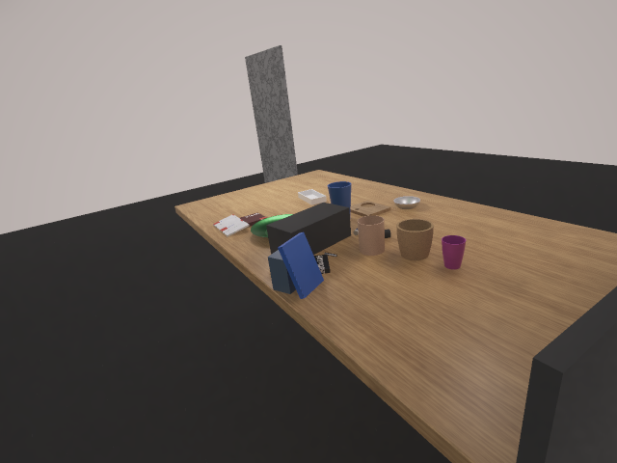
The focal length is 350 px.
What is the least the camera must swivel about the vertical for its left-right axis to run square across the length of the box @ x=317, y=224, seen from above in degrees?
50 degrees

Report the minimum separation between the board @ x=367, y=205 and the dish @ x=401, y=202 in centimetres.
1.9 cm

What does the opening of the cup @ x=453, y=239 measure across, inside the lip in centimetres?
4.3 cm

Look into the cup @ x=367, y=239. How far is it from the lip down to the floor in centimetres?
7.1 cm

